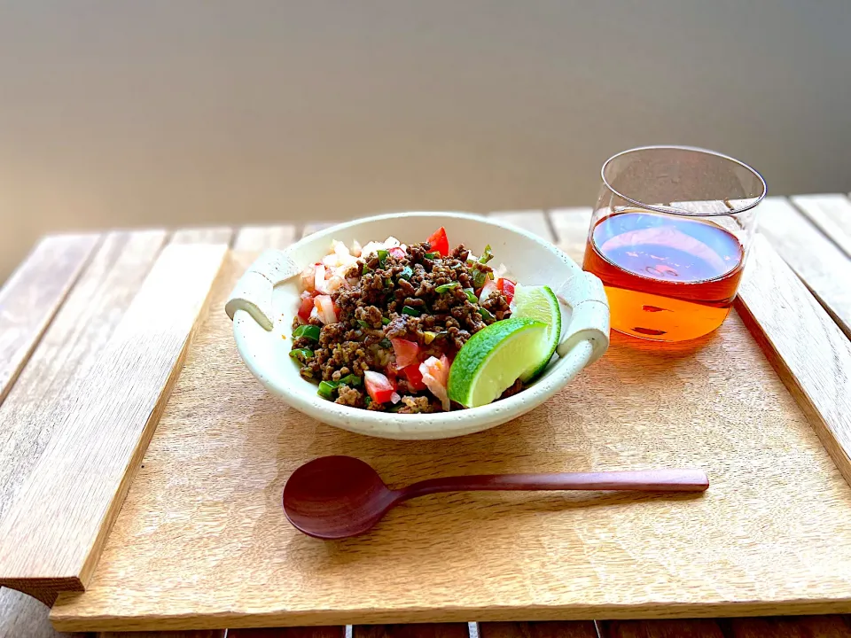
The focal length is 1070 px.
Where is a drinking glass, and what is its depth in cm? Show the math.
Pixel: (673, 238)
Opposite edges: (648, 338), (694, 148)
Apparent span = √((694 − 648)² + (338 − 148)²) = 195 px
Real span ≈ 10.2 cm
Distance = focal length × real span ÷ apparent span = 1070 × 10.2 ÷ 195 = 56.0 cm
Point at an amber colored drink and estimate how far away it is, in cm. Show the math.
Pixel: (665, 272)
Opposite edges: (587, 247), (734, 295)
Apparent span = √((734 − 587)² + (295 − 247)²) = 155 px
Real span ≈ 8.0 cm
Distance = focal length × real span ÷ apparent span = 1070 × 8.0 ÷ 155 = 55.2 cm
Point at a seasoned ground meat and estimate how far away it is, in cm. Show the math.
Pixel: (398, 315)
Opposite edges: (308, 378), (488, 267)
Apparent span = √((488 − 308)² + (378 − 267)²) = 211 px
Real span ≈ 10.2 cm
Distance = focal length × real span ÷ apparent span = 1070 × 10.2 ÷ 211 = 51.7 cm
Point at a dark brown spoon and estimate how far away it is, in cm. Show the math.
Pixel: (369, 495)
Opposite edges: (284, 499), (706, 478)
Apparent span = √((706 − 284)² + (499 − 478)²) = 423 px
Real span ≈ 18.8 cm
Distance = focal length × real span ÷ apparent span = 1070 × 18.8 ÷ 423 = 47.6 cm
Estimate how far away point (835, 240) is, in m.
0.717
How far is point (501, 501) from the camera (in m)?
0.478
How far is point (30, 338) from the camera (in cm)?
65.7
